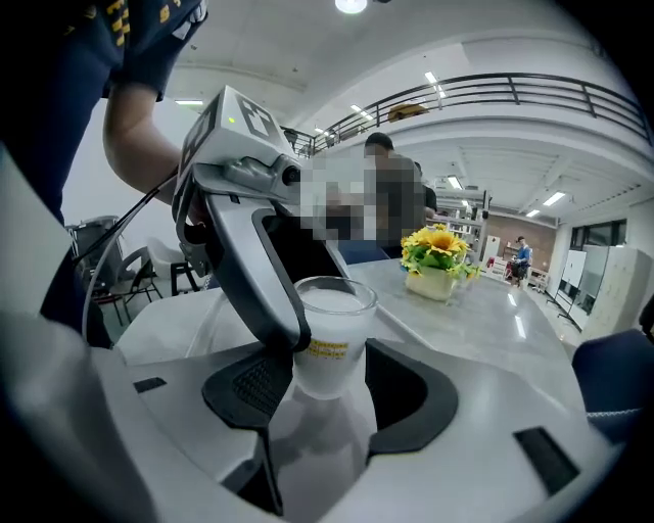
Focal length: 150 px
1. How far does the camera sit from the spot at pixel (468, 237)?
About 194.5 cm from the camera.
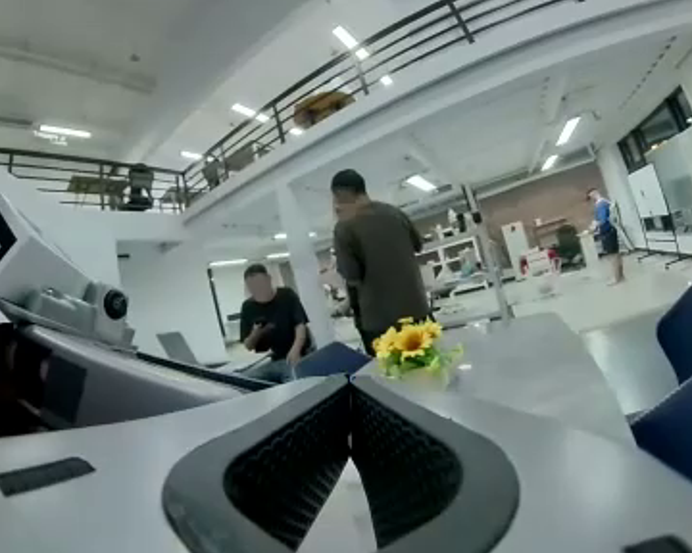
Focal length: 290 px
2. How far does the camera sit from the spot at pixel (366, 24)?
About 315.9 cm from the camera.
